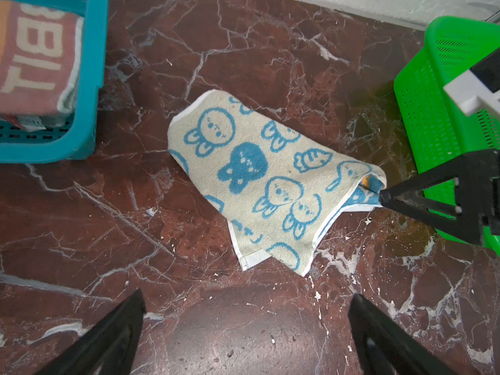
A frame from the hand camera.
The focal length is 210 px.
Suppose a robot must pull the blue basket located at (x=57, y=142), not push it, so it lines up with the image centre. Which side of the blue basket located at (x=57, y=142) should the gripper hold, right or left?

right

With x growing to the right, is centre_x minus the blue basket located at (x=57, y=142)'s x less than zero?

no

